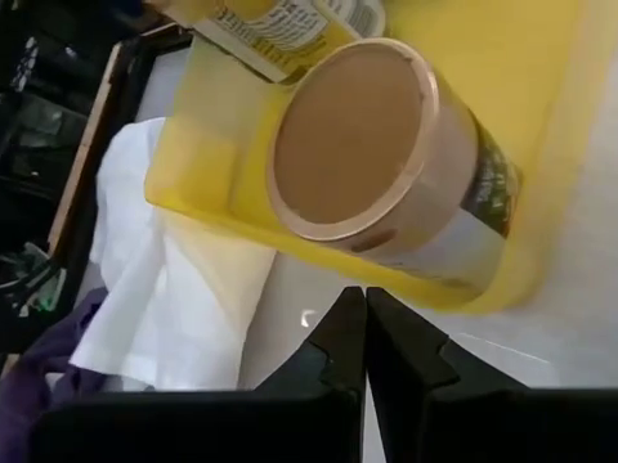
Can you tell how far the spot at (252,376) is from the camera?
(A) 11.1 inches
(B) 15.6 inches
(A) 11.1 inches
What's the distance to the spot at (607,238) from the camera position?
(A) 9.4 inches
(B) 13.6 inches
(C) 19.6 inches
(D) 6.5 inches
(D) 6.5 inches
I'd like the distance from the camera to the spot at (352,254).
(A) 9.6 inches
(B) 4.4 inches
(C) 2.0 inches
(B) 4.4 inches
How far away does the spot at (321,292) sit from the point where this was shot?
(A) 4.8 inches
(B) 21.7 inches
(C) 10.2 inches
(C) 10.2 inches
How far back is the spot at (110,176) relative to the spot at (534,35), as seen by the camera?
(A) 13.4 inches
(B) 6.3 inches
(B) 6.3 inches
